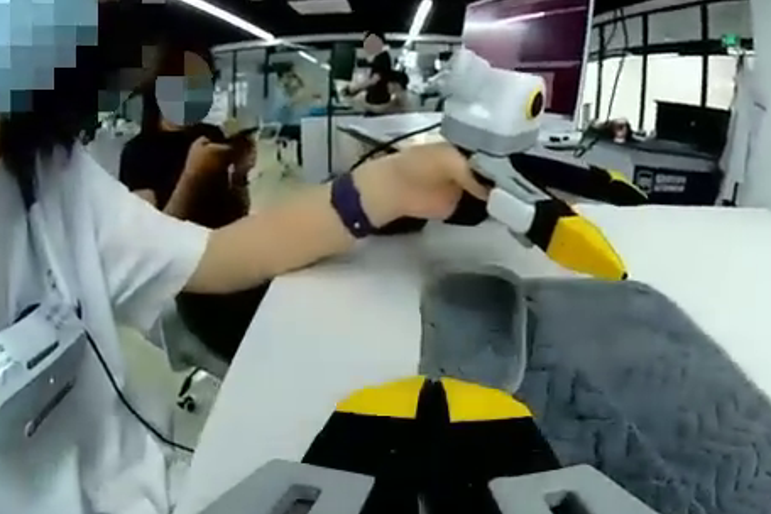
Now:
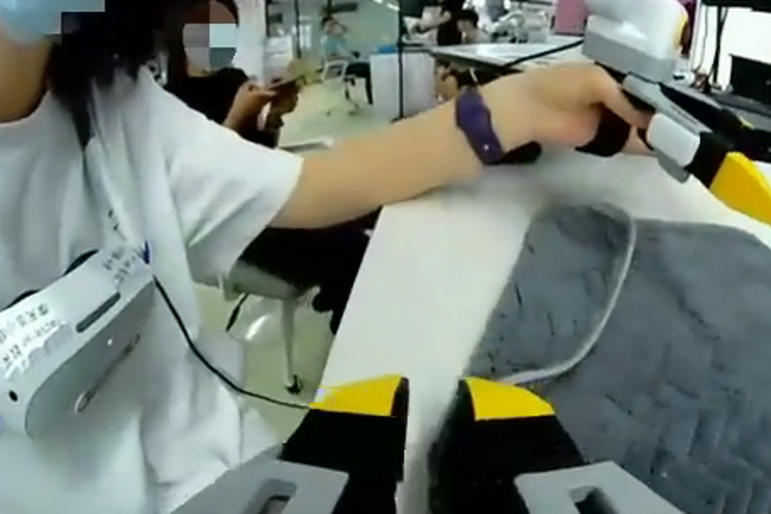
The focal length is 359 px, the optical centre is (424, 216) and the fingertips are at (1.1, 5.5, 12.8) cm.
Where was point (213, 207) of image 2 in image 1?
[134, 271]
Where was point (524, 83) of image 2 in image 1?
[390, 164]
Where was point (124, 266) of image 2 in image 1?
[61, 319]
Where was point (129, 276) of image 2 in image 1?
[65, 328]
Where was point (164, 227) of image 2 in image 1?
[94, 287]
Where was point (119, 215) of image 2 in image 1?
[56, 274]
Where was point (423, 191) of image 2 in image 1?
[313, 262]
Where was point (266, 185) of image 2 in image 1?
[178, 253]
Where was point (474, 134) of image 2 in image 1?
[346, 213]
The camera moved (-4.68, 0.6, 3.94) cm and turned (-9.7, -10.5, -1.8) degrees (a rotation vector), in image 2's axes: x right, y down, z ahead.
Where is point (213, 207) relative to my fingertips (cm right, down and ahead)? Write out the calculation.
Match in image 1: (134, 271)
Lens distortion: too large to triangulate
Depth by eye ≈ 28.3 cm
Right of the camera ≈ -19.0 cm
Down from the camera ≈ -0.9 cm
Offset = (right, down, depth) - fingertips = (-19.0, -0.9, 28.3) - (1.1, 5.5, 12.8) = (-20.1, -6.4, 15.5) cm
Is that point where the fingertips would close? no
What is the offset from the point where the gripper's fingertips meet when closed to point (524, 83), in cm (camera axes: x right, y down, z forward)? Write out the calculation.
Match in image 1: (390, 164)
Lens distortion: too large to triangulate
Depth by eye ≈ 25.7 cm
Right of the camera ≈ 7.8 cm
Down from the camera ≈ -10.3 cm
Offset = (right, down, depth) - fingertips = (7.8, -10.3, 25.7) - (1.1, 5.5, 12.8) = (6.7, -15.8, 12.9) cm
Is that point where the fingertips would close? no
